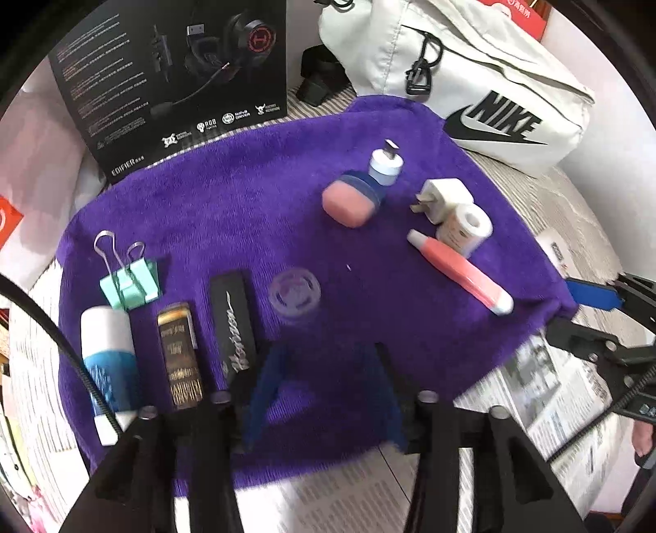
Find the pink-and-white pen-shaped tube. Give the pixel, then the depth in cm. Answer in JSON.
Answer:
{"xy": [461, 271], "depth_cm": 14.6}

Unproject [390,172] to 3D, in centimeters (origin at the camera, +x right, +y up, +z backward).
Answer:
(5.0, 8.3, -17.0)

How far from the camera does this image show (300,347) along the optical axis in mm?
133

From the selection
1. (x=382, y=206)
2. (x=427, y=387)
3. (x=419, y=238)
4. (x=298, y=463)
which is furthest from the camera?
(x=382, y=206)

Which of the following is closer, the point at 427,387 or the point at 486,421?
the point at 486,421

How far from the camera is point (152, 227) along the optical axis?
157mm

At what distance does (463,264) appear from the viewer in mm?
147

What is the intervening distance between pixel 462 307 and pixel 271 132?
0.607 ft

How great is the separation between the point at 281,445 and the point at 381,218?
156mm

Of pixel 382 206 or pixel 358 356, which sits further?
pixel 382 206

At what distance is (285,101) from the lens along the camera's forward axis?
21.3 centimetres

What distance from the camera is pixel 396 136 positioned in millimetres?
192

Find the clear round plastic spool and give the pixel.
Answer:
[294, 293]

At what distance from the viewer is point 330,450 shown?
10.8 centimetres

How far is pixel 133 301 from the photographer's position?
129mm

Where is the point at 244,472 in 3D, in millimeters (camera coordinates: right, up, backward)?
(-40, -95, -97)

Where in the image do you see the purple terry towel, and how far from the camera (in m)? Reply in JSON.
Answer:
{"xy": [254, 213], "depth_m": 0.165}

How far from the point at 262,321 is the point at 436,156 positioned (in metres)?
0.20

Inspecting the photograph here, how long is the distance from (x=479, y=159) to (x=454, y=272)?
0.622 feet

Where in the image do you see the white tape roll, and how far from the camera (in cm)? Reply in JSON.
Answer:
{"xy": [465, 226], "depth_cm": 13.8}

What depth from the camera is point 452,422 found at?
0.06m
